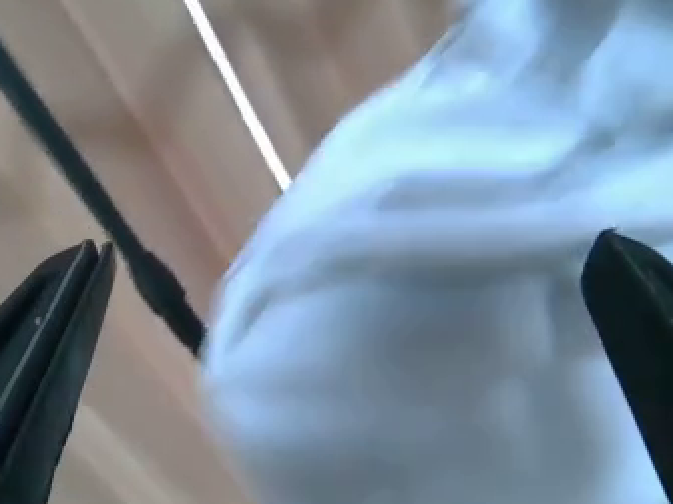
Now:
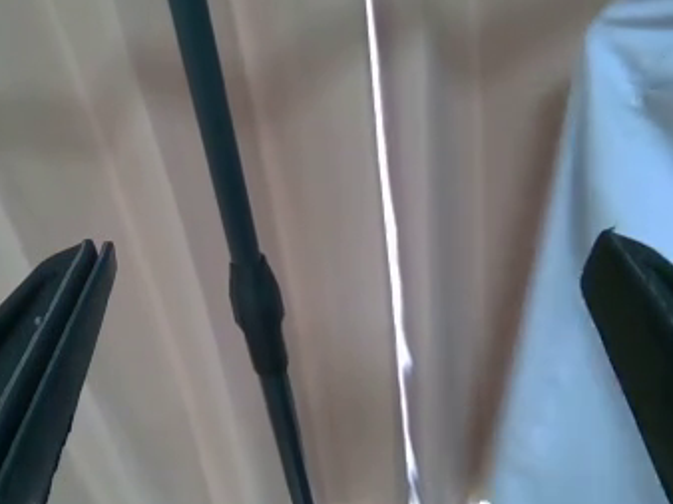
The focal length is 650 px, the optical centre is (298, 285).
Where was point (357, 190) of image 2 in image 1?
[253, 175]
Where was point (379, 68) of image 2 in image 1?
[232, 70]
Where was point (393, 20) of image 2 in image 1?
[228, 28]
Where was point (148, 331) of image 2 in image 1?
[124, 347]
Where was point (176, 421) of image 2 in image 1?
[178, 418]
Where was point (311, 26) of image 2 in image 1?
[163, 54]
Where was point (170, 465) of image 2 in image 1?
[187, 458]
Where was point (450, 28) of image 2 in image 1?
[278, 19]
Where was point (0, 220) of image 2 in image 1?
out of view
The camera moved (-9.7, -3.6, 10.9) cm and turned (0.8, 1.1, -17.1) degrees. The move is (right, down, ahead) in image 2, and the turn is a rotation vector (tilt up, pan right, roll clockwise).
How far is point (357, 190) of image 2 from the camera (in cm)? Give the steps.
In image 1: (253, 175)
Lens distortion: small
With the camera's turn undone = (253, 175) rotated by (-0.8, -1.1, 17.1) degrees = (274, 174)
Shift in x = 274 - 357 = -83 px
Pixels from centre = 274 - 298 = -24 px
Depth = (focal length * move right - pixels from centre * move ahead) / shift = (650 * (-9.7) - (-24) * 10.9) / (-83) = (-6305 - (-261.6)) / (-83) = -6043.4 / (-83) = 72.8 cm
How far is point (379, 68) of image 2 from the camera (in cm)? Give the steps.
In image 1: (232, 70)
Lens distortion: small
With the camera's turn undone = (232, 70) rotated by (-0.8, -1.1, 17.1) degrees = (285, 68)
Shift in x = 285 - 379 = -94 px
Pixels from centre = 285 - 298 = -13 px
Depth = (focal length * move right - pixels from centre * move ahead) / shift = (650 * (-9.7) - (-13) * 10.9) / (-94) = (-6305 - (-141.7)) / (-94) = -6163.3 / (-94) = 65.6 cm
